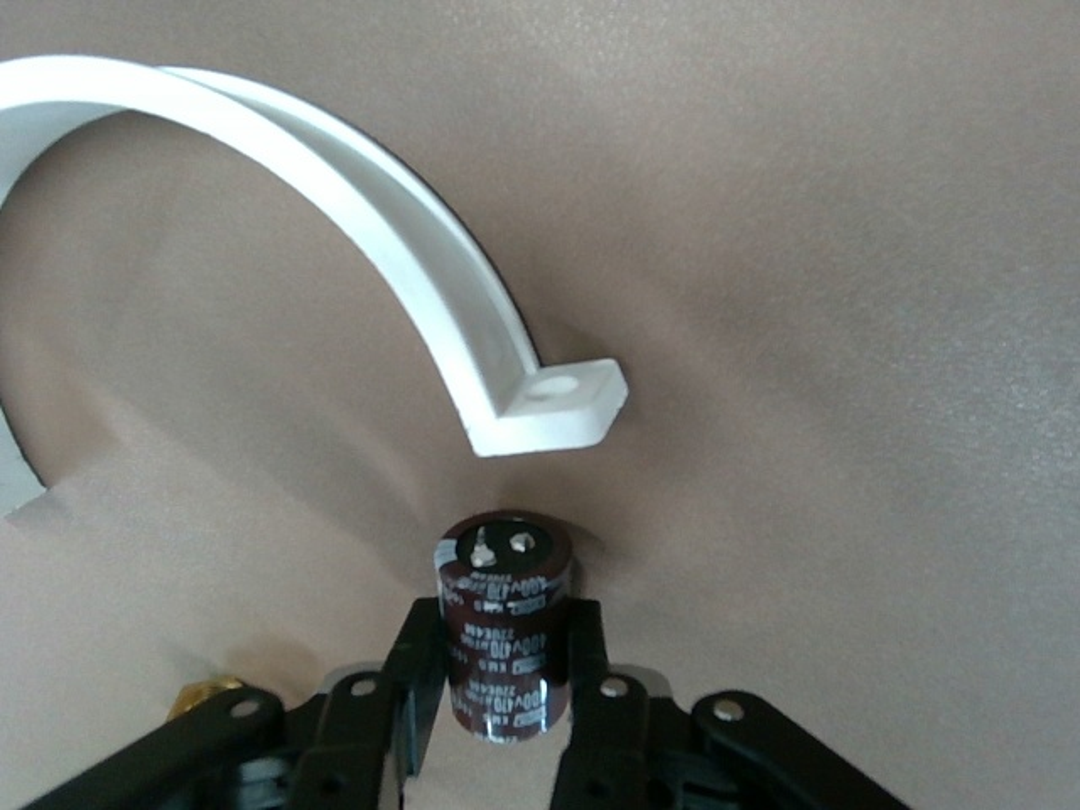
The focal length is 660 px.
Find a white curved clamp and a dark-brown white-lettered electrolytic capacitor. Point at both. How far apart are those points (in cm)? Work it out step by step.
White curved clamp: pixel (518, 405), depth ≈ 12.3 cm
Dark-brown white-lettered electrolytic capacitor: pixel (500, 561), depth ≈ 13.7 cm
Gap in the image plane ≈ 3.3 cm
Depth gap = 13.7 − 12.3 = 1.4 cm
Total distance = √(gap in the image plane² + depth gap²) = √(3.3² + 1.4²) = 3.6 cm
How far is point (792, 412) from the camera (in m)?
0.133
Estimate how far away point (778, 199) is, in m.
0.118
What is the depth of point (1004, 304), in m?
0.117
